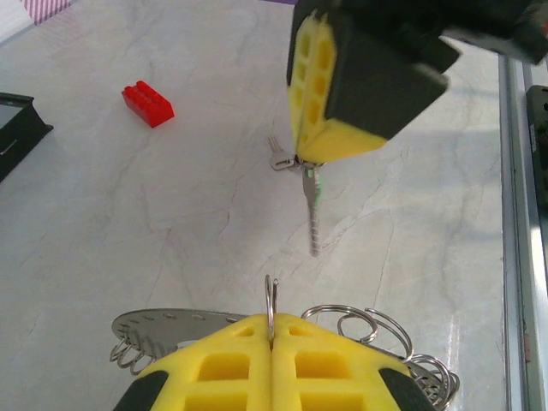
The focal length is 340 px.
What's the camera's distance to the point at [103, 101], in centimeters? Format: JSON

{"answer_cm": 42.4}

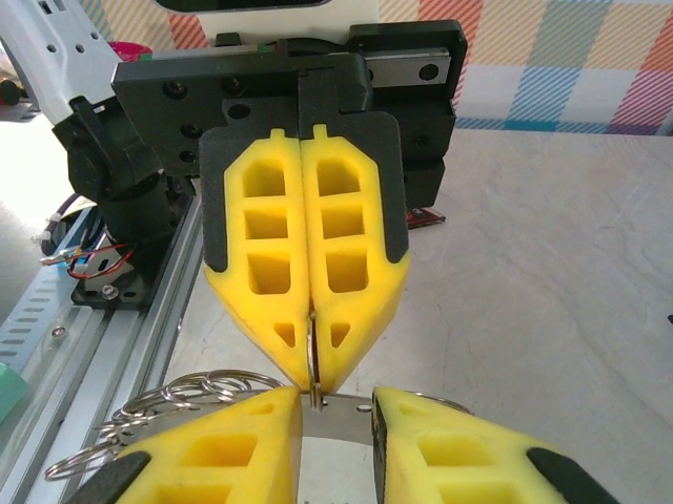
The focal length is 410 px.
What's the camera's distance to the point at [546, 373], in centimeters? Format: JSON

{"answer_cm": 33.4}

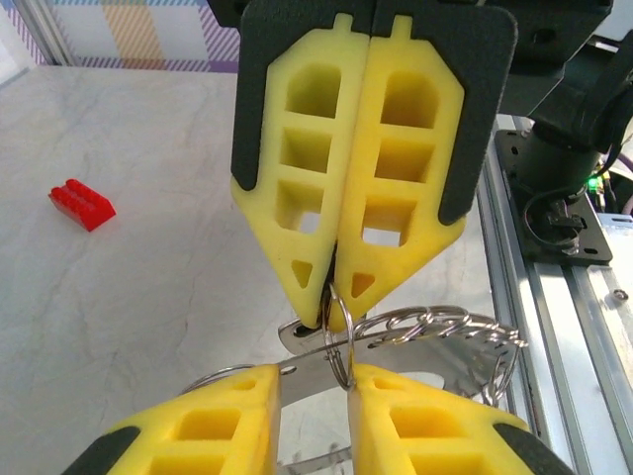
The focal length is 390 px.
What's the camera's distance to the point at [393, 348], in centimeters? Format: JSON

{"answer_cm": 10.5}

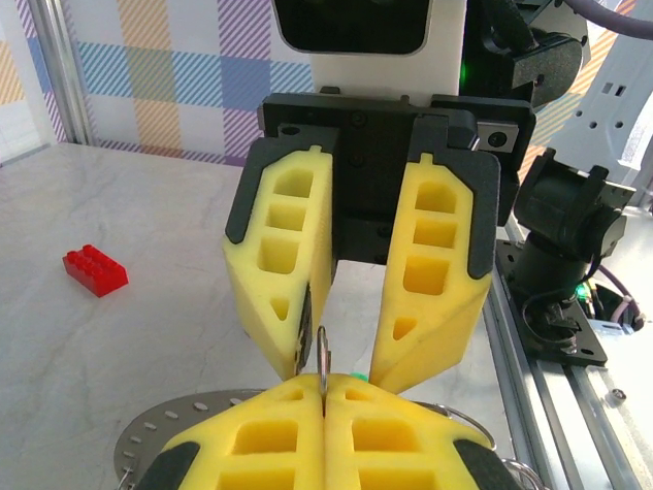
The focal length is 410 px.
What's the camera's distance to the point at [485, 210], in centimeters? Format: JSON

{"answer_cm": 10.7}

